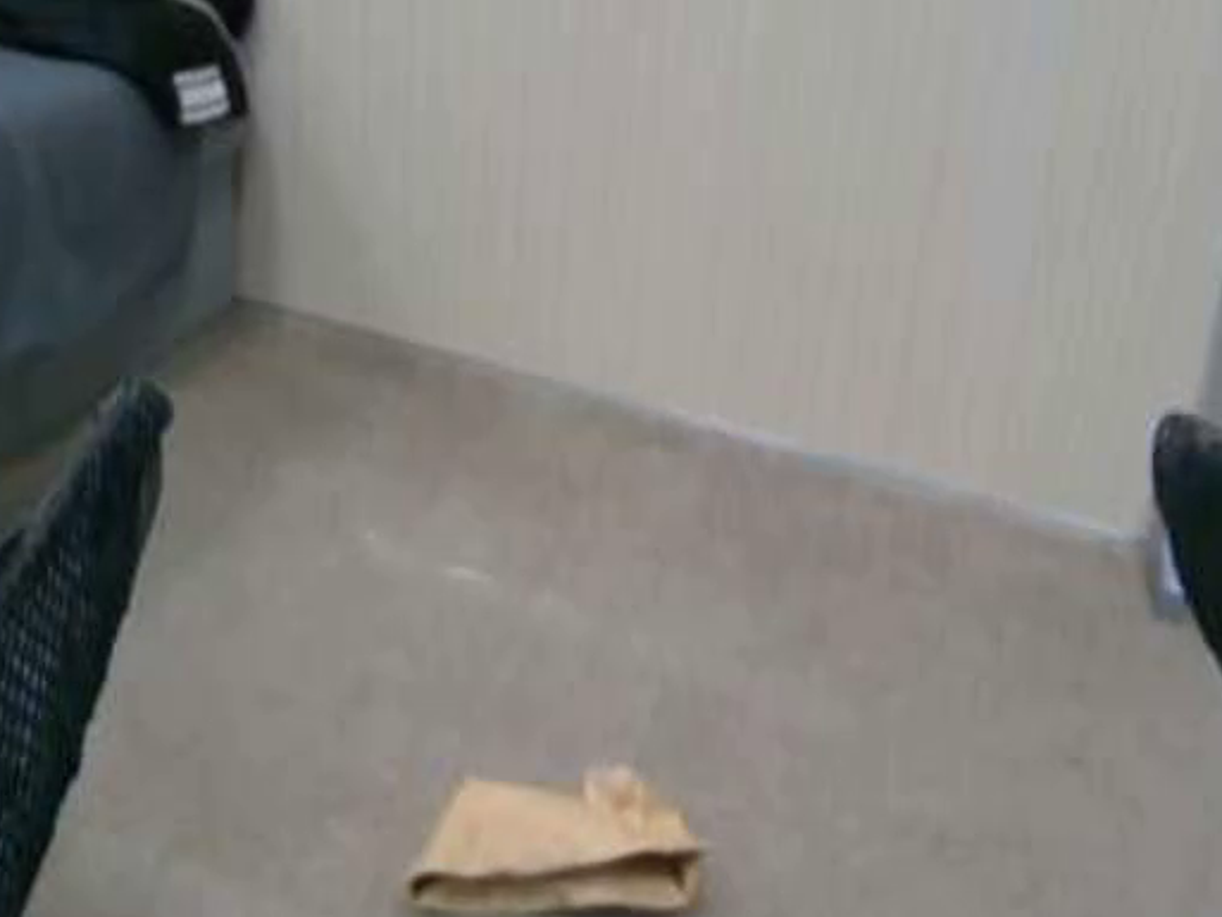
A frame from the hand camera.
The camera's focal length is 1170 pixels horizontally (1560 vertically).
Query: Please estimate the real-world length of the brown paper, taking its longest visible dimension. [cm]
Result: about 18.7 cm
Query: The brown paper — depth, in cm?
Result: about 82.0 cm
